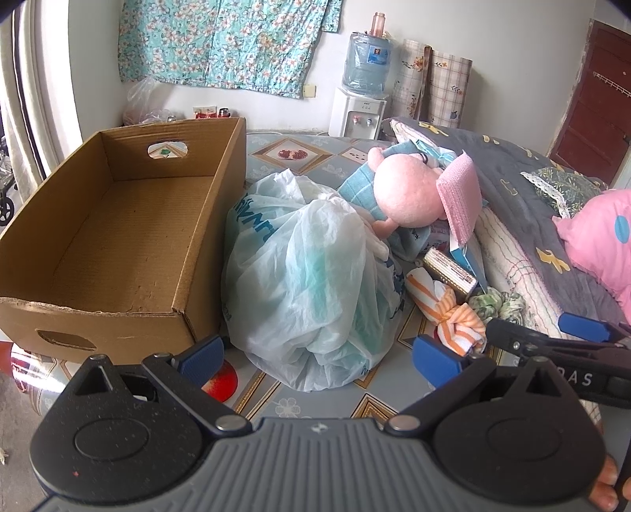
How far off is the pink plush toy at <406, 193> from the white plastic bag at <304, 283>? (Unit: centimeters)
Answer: approx. 17.2 centimeters
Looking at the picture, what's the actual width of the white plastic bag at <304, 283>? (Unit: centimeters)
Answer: approx. 20.6 centimeters
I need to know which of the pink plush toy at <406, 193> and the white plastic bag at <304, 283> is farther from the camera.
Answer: the pink plush toy
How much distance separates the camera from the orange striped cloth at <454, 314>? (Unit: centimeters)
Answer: approx. 29.5 centimeters
